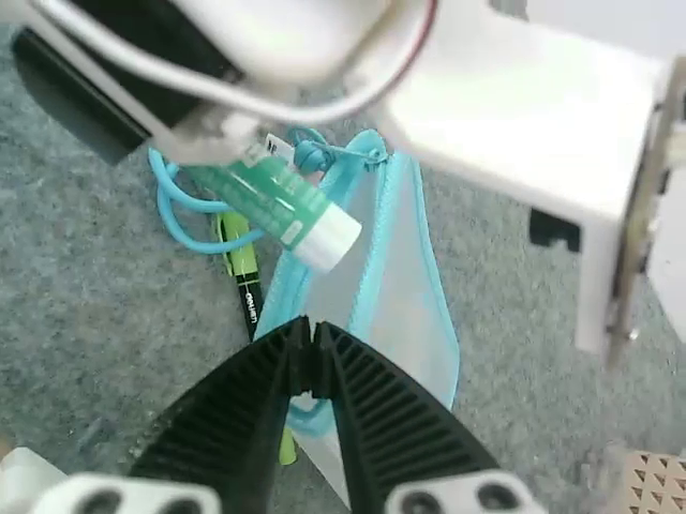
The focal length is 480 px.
* **range to the spot at [35, 147]:** 197 millimetres.
* **measured depth of the spot at [100, 405]:** 200 millimetres.
* **depth of the spot at [353, 346]:** 121 millimetres.
* **est. distance the spot at [100, 405] to the spot at [47, 436]:** 21 millimetres.
* **point-to-point distance the spot at [355, 451]–the spot at [184, 72]:** 69 millimetres.
* **the spot at [355, 451]-to-spot at [47, 436] depth gap:** 98 millimetres.
* **camera proximity the spot at [379, 456] vs the spot at [184, 72]:** The spot at [184, 72].
